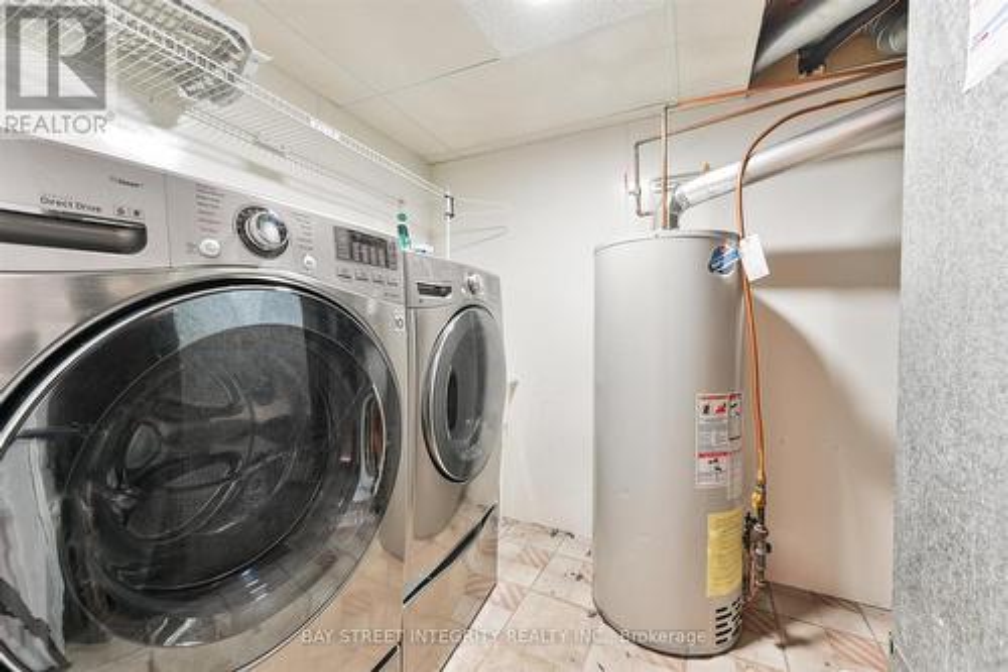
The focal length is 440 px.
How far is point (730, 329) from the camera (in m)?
1.511
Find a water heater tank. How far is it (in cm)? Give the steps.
Position in the image: (670, 440)
Edges: (666, 231), (670, 650)
Size in pixels = sqrt((670 - 666)^2 + (650 - 231)^2) = 419 px
Actual size ≈ 143.0 cm
Distance from the camera = focal length * actual size / size in pixels = 440 * 143.0 / 419 = 150.2 cm
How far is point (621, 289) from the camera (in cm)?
157.6
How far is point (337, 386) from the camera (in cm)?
107.0
